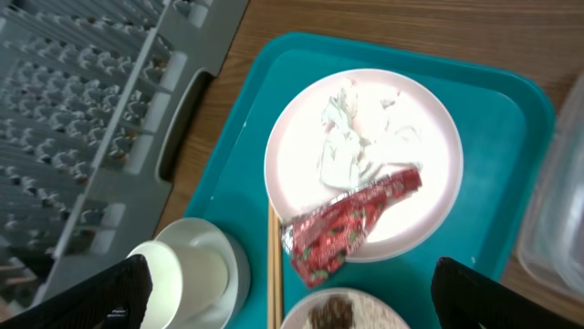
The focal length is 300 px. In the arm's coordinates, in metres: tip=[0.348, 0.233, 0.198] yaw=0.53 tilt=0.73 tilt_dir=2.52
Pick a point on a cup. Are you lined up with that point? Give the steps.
Cup: pixel (187, 269)
Going straight down, the gripper lands at: (361, 247)
Offset right in the picture ≈ -0.140 m
Offset up in the picture ≈ -0.020 m
Picture right, in the arm's axes = (cos(yaw), sin(yaw)) = (cos(0.53), sin(0.53)) = (0.863, 0.506)
Picture up, in the arm's axes = (-sin(yaw), cos(yaw)) = (-0.506, 0.863)
Move = offset right · picture right + offset up · picture up = -0.140 · (0.863, 0.506) + (-0.020) · (-0.506, 0.863) = (-0.111, -0.088) m
Target = tip + move = (0.348, 0.233) + (-0.111, -0.088) = (0.237, 0.145) m
Distance to move = √((-0.111)² + (-0.088)²) = 0.142 m
Lined up (within 0.02 m)? 0.142 ≥ 0.02, so no
